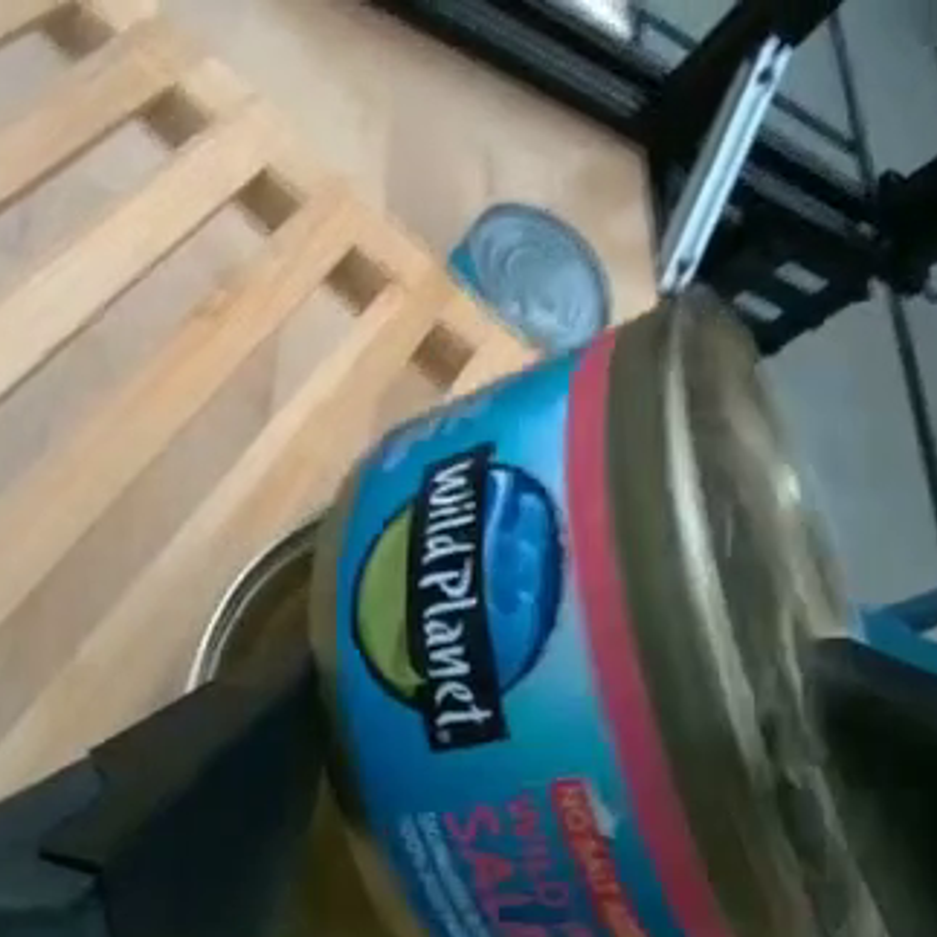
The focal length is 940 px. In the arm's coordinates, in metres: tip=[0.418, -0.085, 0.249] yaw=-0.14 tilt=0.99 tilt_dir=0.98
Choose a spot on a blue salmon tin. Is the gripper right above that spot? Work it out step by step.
Blue salmon tin: pixel (561, 683)
Where the gripper would land: (289, 823)
Error right in the picture ≈ -0.015 m, ignoring height (the point only appears right of the landing spot because of the viewpoint)
Error up in the picture ≈ -0.007 m, ignoring height (the point only appears above the landing spot because of the viewpoint)
Picture right, in the arm's axes = (cos(yaw), sin(yaw)) = (cos(-0.14), sin(-0.14)) = (0.990, -0.140)
Picture up, in the arm's axes = (-sin(yaw), cos(yaw)) = (0.140, 0.990)
Move = error right × picture right + error up × picture up = -0.015 × (0.990, -0.140) + (-0.007) × (0.140, 0.990) = (-0.016, -0.005) m
Target = tip + move = (0.418, -0.085) + (-0.016, -0.005) = (0.402, -0.090) m
Length of the move = √((-0.016)² + (-0.005)²) = 0.017 m
Lined up (within 0.02 m)? 0.017 < 0.02, so yes
